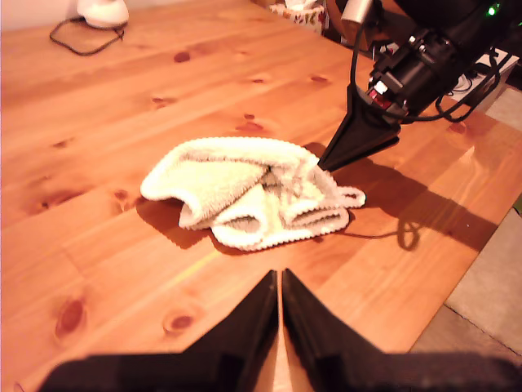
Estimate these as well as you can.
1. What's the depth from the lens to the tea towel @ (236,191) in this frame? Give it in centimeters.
It's roughly 37.1 cm from the lens.
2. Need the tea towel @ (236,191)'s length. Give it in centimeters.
It's 23.3 cm long.
